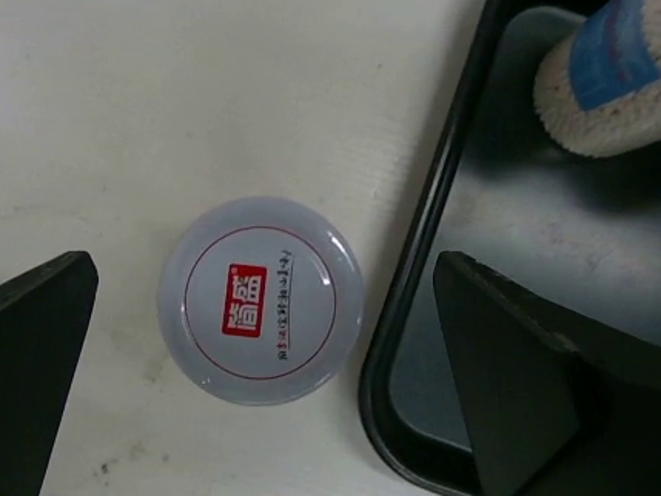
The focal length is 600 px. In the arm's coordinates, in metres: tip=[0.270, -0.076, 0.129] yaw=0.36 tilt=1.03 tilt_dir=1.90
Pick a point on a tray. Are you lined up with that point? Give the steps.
Tray: pixel (623, 241)
Spot straight below the gripper: (261, 269)
Gap right in the image: about 0.166 m
Gap up in the image: about 0.015 m
Image right, in the arm's axes = (cos(yaw), sin(yaw)) = (cos(0.36), sin(0.36)) = (0.936, 0.352)
Image up, in the arm's axes = (-sin(yaw), cos(yaw)) = (-0.352, 0.936)
Move = gap right * image right + gap up * image up = 0.166 * (0.936, 0.352) + 0.015 * (-0.352, 0.936) = (0.150, 0.072) m
New position = tip + move = (0.270, -0.076) + (0.150, 0.072) = (0.420, -0.004) m
Distance to move = sqrt(0.150^2 + 0.072^2) = 0.166 m
Lined up (within 0.02 m)? 0.166 >= 0.02, so no
